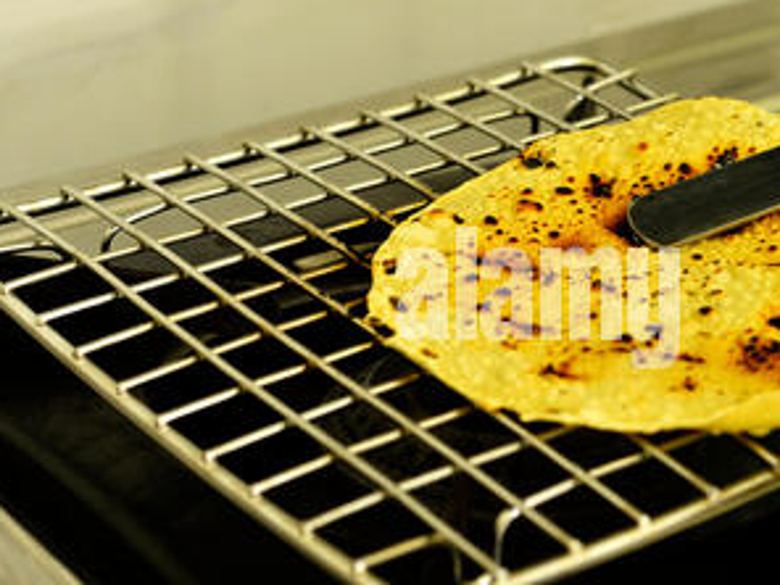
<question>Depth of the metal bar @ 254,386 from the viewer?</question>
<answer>Around 54.2cm.</answer>
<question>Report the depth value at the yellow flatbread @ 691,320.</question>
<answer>Looks like 56.9cm.</answer>
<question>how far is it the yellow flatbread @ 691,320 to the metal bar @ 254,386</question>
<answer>Around 9.8cm, point to point.</answer>
